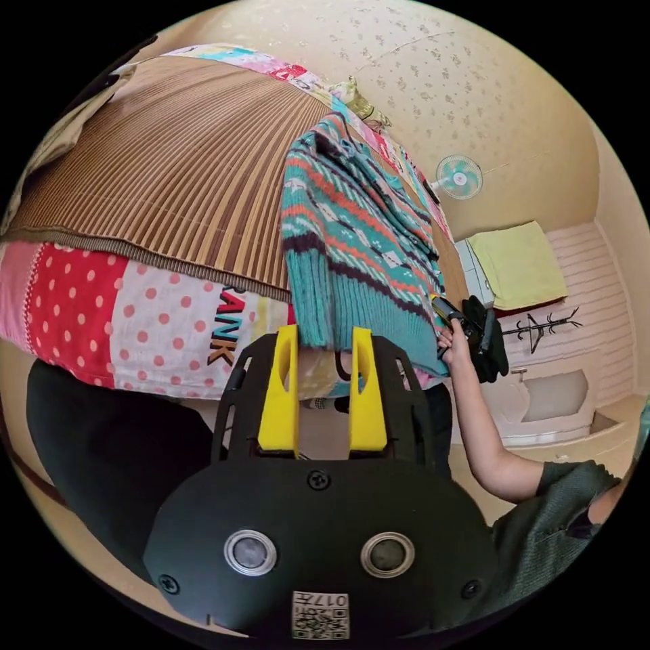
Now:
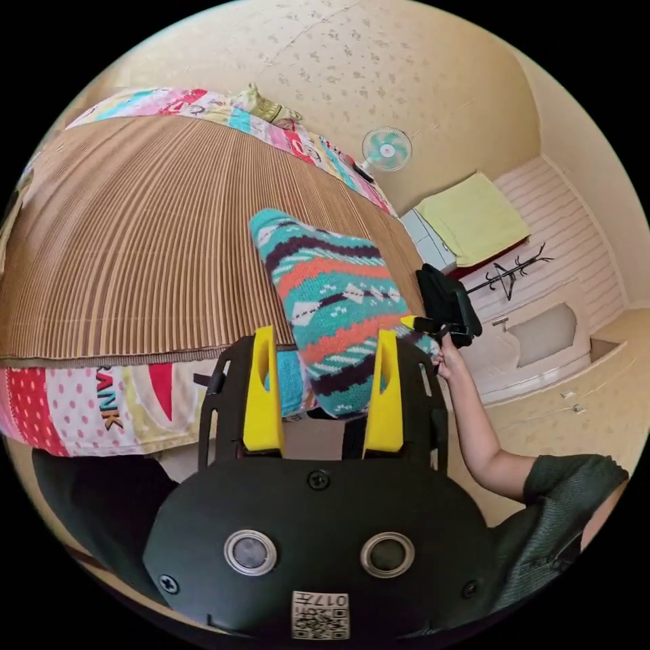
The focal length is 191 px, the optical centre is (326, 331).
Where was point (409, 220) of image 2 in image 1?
[461, 249]
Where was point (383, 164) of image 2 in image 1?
[453, 191]
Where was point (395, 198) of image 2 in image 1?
[454, 224]
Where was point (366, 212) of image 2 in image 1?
[435, 233]
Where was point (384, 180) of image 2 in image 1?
[449, 205]
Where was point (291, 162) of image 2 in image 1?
[384, 167]
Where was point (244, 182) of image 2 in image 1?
hidden
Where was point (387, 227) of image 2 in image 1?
[448, 252]
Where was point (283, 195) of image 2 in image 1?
hidden
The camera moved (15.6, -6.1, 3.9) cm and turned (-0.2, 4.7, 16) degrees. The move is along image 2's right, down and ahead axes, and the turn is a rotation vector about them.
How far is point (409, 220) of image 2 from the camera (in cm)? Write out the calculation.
Same point in image 1: (461, 249)
Lens distortion: too large to triangulate
Depth by eye ≈ 231.2 cm
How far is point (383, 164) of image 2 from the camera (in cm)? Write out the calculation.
Same point in image 1: (453, 191)
Lens distortion: too large to triangulate
Depth by eye ≈ 130.8 cm
